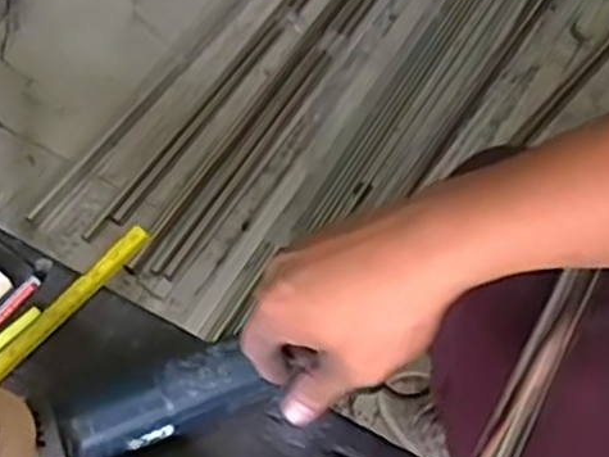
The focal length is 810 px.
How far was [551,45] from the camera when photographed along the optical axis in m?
1.36

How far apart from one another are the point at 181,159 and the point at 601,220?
947 mm

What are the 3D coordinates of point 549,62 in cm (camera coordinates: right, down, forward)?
(39.6, -27.0, 134.4)

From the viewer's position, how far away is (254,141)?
1.29 meters

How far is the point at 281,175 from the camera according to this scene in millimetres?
1251

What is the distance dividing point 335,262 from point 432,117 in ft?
3.03

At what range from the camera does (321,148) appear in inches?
50.18

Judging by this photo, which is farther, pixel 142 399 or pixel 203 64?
pixel 203 64

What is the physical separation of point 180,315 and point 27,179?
338mm

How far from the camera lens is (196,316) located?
1164 millimetres

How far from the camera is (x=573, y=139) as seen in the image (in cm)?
39.7

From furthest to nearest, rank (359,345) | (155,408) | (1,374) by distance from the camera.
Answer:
(1,374) → (155,408) → (359,345)

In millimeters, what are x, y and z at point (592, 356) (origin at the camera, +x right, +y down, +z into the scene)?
(169, 75, 488)

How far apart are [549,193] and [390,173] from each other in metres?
0.88

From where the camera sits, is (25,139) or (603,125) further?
(25,139)

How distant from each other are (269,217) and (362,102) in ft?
0.84

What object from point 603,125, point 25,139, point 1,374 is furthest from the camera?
point 25,139

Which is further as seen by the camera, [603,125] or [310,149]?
[310,149]

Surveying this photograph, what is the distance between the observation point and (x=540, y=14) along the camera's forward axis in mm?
1410

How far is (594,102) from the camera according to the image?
1.31m

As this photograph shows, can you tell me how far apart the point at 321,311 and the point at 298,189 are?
0.81 metres

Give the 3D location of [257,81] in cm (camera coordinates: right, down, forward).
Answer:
(-8.0, -24.5, 134.4)

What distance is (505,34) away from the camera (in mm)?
1383
